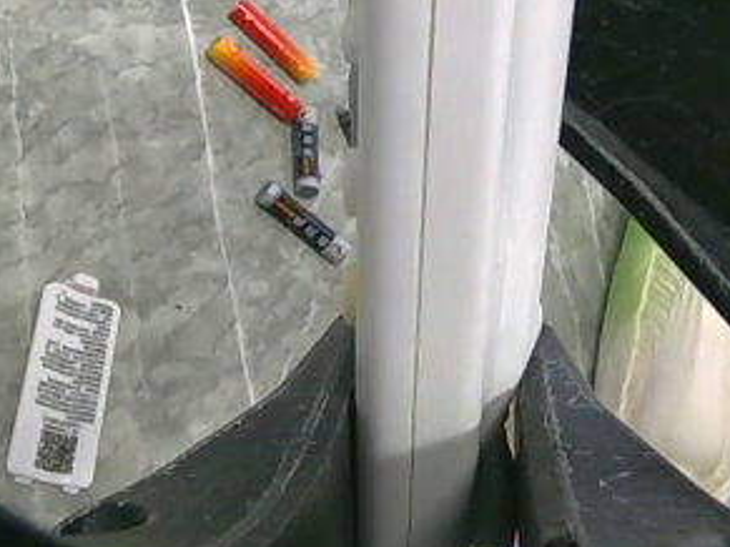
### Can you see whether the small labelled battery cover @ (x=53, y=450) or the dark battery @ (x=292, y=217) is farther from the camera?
The dark battery is deeper.

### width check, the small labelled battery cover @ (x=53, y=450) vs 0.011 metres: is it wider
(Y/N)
Y.

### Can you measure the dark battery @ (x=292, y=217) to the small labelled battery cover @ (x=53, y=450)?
The distance is about 5.4 inches.

